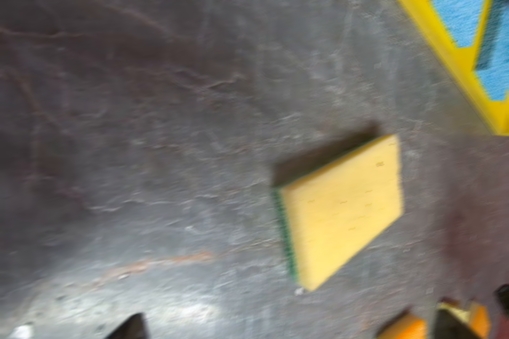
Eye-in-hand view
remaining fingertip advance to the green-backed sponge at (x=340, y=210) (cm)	10.6
